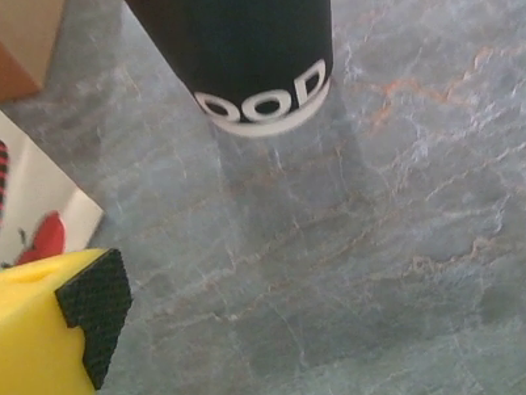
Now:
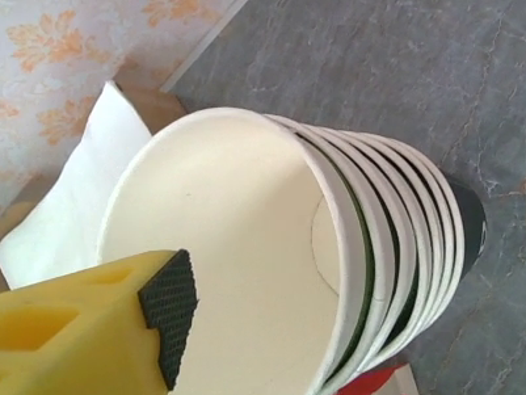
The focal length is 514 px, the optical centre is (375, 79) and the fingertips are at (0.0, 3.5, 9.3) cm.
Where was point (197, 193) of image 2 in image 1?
out of view
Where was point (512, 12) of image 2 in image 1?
out of view
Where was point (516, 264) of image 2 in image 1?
[327, 155]
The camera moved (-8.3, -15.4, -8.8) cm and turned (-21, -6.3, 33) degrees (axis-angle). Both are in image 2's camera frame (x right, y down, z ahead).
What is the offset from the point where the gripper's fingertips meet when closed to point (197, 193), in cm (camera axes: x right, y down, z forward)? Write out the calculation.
In image 1: out of view, so can't triangulate
Estimated depth ≈ 18.1 cm
Right of the camera = (x - centre x) × depth / focal length = (197 - 375) × 18.1 / 514 = -6.3 cm
Down from the camera = (y - centre y) × depth / focal length = (193 - 79) × 18.1 / 514 = 4.0 cm
From the fingertips = (right, down, depth) - fingertips = (-6.3, 4.0, 18.1) - (0.0, 3.5, 9.3) = (-6.3, 0.5, 8.8) cm
Would the fingertips close on that exact spot? no
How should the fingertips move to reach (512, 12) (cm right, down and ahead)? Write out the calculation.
In image 1: out of view, so can't triangulate
Estimated depth ≈ 33.4 cm
Right of the camera = (x - centre x) × depth / focal length = (512 - 375) × 33.4 / 514 = 8.9 cm
Down from the camera = (y - centre y) × depth / focal length = (12 - 79) × 33.4 / 514 = -4.4 cm
From the fingertips = (right, down, depth) - fingertips = (8.9, -4.4, 33.4) - (0.0, 3.5, 9.3) = (8.9, -7.9, 24.1) cm
Would the fingertips close on that exact spot? no
